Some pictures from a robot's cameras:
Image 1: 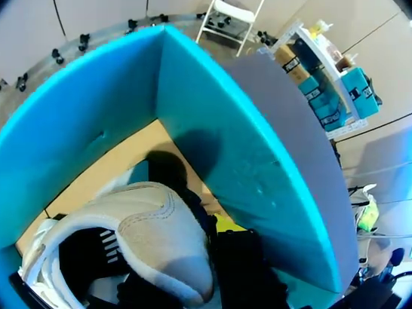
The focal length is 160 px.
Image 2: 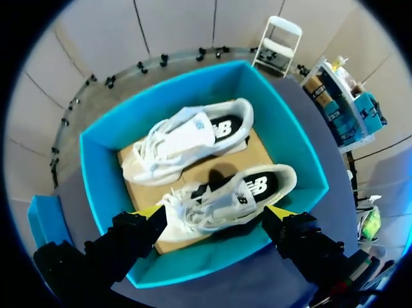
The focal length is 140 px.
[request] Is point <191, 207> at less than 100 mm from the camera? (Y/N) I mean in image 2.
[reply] N
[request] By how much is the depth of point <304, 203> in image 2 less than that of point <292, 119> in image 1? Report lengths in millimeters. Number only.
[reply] 101
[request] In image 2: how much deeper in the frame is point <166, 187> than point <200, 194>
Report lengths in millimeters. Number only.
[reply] 68
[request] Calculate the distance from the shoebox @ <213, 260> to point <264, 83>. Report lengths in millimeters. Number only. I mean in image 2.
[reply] 312
